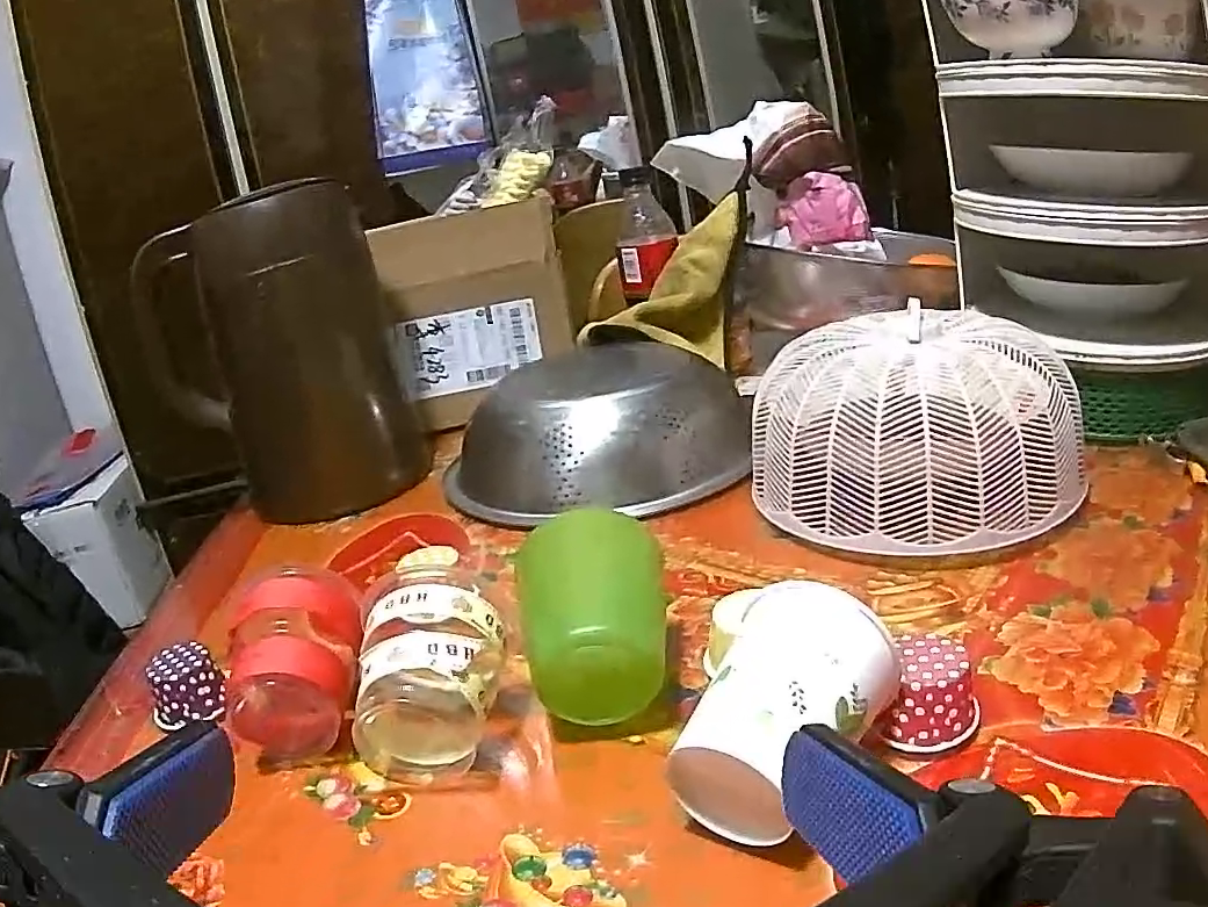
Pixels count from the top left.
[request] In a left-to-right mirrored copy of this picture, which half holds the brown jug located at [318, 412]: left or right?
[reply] right
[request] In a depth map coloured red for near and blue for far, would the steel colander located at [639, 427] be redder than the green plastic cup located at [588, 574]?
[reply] no
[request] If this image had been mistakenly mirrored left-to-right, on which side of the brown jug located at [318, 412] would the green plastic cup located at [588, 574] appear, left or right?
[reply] left
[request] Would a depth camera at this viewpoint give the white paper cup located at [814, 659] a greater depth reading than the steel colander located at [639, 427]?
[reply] no
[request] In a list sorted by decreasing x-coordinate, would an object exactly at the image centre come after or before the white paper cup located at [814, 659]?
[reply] after
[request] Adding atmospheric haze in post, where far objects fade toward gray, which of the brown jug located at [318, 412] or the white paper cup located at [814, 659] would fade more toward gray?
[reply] the brown jug
